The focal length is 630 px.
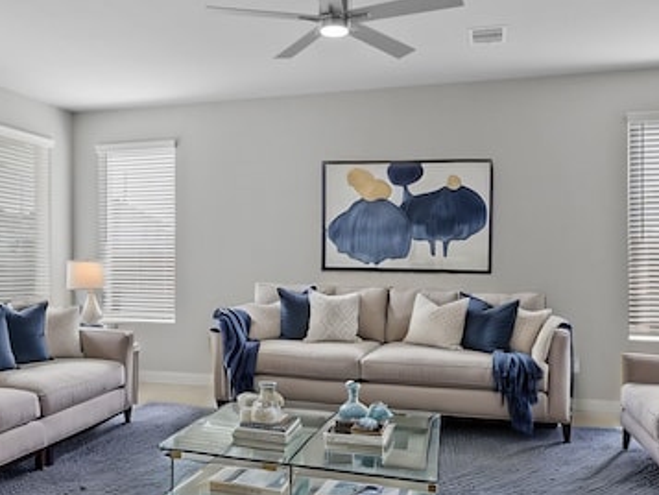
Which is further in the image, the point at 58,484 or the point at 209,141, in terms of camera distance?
the point at 209,141

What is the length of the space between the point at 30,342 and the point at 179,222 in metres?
2.19

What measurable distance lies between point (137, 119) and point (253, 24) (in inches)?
102

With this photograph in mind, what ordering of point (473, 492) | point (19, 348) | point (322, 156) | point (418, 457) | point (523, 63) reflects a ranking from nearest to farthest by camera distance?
1. point (418, 457)
2. point (473, 492)
3. point (19, 348)
4. point (523, 63)
5. point (322, 156)

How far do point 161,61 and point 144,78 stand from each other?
1.64 ft

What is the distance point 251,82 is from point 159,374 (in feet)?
9.53

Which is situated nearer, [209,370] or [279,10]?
[279,10]

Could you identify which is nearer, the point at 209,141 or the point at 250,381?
the point at 250,381

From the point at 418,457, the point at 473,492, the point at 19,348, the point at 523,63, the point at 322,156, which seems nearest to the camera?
the point at 418,457

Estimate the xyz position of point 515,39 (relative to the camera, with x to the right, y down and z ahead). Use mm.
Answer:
(1252, -1391, 4297)

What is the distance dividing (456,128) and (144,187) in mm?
3026

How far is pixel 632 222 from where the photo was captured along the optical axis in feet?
16.5

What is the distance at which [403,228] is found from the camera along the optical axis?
548 cm

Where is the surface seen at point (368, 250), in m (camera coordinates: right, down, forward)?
(0.34, 0.03, 5.56)

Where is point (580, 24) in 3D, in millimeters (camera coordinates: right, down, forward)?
(1576, -1392, 4022)

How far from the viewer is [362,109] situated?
561 centimetres

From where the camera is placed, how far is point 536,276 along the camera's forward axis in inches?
204

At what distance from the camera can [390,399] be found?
4.43m

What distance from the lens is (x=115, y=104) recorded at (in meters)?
6.07

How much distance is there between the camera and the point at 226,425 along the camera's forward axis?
308 cm

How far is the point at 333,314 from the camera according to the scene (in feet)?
16.6

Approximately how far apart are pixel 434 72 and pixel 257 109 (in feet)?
5.60

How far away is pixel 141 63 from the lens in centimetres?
481
